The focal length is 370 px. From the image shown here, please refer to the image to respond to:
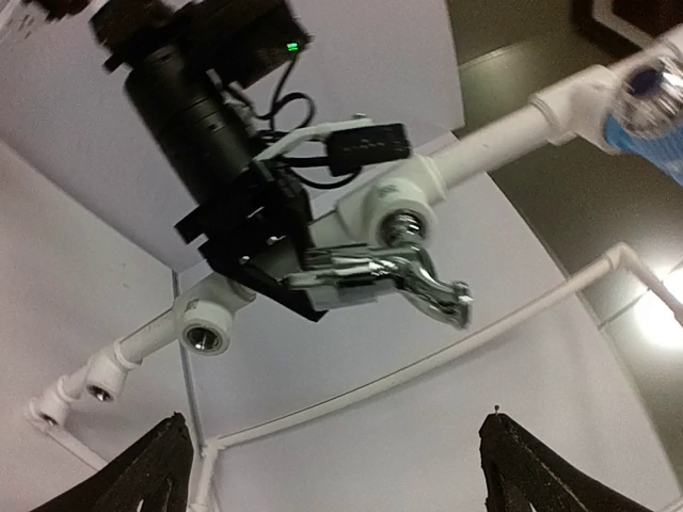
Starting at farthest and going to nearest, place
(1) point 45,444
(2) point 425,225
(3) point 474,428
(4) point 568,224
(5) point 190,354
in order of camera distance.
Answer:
1. (5) point 190,354
2. (4) point 568,224
3. (3) point 474,428
4. (1) point 45,444
5. (2) point 425,225

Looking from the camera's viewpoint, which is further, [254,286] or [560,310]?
[560,310]

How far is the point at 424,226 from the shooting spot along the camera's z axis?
0.19 metres

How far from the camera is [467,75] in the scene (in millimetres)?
1138

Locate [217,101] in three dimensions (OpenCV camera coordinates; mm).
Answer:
(-70, -93, 201)

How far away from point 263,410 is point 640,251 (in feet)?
3.22

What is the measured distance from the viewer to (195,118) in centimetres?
19.6

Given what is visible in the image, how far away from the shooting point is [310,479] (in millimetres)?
661

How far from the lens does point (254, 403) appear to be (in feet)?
2.59

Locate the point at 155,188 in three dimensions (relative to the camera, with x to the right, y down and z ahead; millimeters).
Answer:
(-437, -167, 820)

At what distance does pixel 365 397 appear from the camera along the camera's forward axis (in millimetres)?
674

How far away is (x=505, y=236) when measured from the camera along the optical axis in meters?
0.78

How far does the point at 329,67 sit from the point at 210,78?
0.60 metres

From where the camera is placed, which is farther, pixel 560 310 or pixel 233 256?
pixel 560 310

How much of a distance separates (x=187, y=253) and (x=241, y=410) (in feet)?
1.61

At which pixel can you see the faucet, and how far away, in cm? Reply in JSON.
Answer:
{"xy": [385, 280], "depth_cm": 16.1}

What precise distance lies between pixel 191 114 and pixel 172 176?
2.282ft

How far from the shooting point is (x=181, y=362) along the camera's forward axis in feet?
2.83
